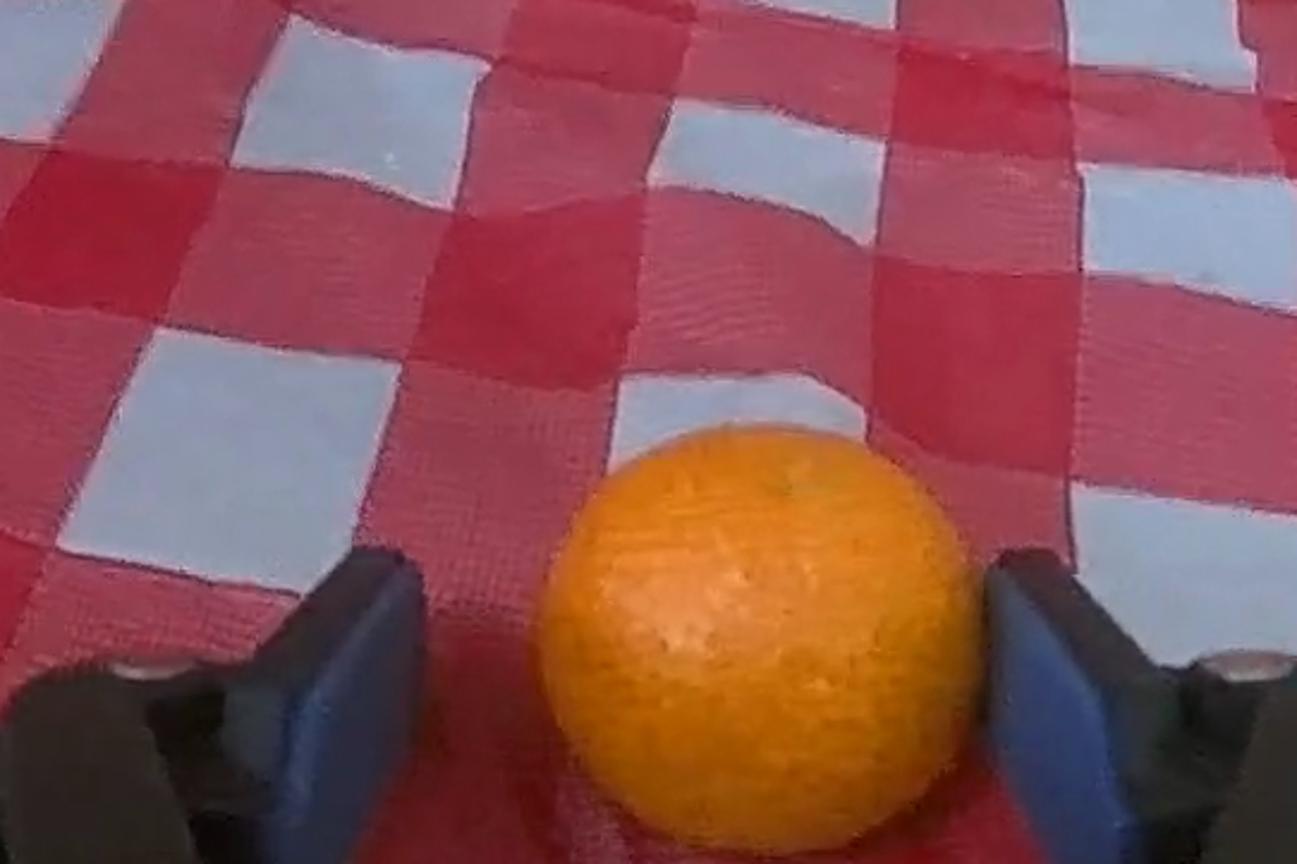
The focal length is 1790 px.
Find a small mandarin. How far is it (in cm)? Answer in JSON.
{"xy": [759, 613], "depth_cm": 14.4}
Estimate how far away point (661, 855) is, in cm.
15.5
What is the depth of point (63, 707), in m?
0.089
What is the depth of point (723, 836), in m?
0.147
